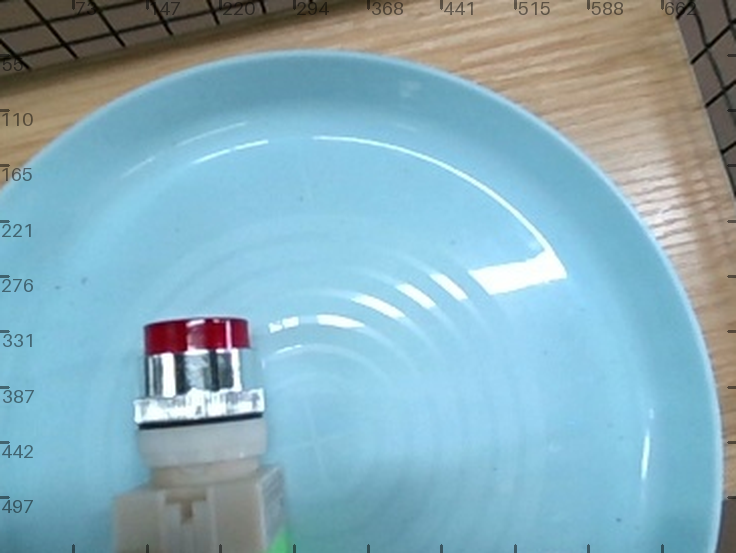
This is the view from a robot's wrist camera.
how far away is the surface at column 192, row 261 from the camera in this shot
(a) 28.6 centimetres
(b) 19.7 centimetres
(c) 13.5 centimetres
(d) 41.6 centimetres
b
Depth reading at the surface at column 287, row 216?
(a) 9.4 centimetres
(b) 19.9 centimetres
b
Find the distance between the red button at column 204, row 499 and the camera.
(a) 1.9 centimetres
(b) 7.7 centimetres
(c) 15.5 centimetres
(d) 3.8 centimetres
c
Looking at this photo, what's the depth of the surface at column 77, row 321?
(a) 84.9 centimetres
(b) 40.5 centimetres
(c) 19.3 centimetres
c
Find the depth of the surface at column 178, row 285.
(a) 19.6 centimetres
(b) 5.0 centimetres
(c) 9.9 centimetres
a
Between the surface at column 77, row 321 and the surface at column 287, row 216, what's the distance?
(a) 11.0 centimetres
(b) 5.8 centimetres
b
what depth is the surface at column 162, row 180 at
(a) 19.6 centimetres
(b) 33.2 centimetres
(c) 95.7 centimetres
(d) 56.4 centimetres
a
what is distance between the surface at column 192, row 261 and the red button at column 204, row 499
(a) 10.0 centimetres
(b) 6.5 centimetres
b
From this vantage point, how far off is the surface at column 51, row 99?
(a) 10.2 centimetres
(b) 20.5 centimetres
b
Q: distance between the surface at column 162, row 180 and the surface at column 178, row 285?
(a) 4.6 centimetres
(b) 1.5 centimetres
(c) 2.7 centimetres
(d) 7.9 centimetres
c
